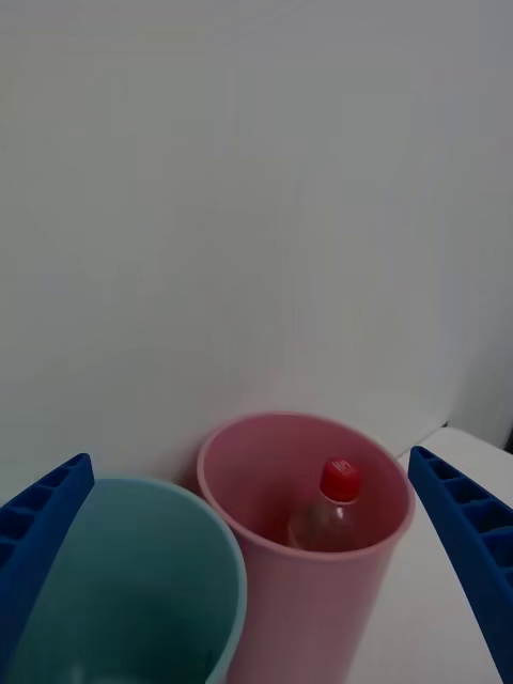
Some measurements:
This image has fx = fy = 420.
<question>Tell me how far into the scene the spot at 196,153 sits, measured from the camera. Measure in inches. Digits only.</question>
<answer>10.6</answer>
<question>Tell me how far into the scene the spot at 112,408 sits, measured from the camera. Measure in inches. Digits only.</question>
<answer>11.5</answer>
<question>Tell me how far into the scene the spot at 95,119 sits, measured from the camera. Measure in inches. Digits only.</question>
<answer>8.8</answer>
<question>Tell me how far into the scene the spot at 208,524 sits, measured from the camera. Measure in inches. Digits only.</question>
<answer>10.6</answer>
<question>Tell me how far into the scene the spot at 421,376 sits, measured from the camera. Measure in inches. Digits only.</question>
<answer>26.5</answer>
